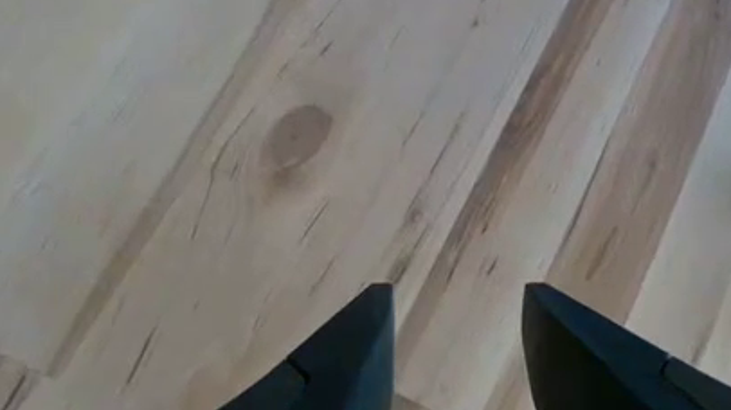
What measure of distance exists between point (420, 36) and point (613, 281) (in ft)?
0.420

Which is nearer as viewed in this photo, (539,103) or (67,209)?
(67,209)

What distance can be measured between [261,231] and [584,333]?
5.44 inches

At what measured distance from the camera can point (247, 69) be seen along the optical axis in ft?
0.667

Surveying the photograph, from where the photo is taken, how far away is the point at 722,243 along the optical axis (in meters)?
0.255

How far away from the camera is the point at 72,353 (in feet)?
0.599

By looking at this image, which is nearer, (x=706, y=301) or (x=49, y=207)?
(x=49, y=207)

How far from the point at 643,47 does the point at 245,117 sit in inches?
6.97

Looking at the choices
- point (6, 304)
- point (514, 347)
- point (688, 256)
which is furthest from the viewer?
point (688, 256)

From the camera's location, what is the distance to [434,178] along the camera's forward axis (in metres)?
0.218

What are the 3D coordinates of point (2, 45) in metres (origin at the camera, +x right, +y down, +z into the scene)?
(-0.110, -0.048, 0.184)

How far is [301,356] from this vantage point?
0.248 ft

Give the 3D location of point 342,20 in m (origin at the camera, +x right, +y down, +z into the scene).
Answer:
(-0.008, -0.067, 0.214)

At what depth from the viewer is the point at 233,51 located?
0.664ft

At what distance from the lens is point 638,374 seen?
0.066 metres

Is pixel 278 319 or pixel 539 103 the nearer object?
pixel 278 319

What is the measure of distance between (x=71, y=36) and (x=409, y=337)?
15.0 centimetres

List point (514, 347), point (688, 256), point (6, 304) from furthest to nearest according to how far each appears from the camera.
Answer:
point (688, 256) → point (514, 347) → point (6, 304)

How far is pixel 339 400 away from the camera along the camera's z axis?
6.4cm

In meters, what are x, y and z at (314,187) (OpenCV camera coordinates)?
(-0.018, -0.006, 0.206)

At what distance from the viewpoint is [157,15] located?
0.197 metres

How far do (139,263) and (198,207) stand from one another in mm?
25

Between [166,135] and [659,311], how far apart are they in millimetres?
209
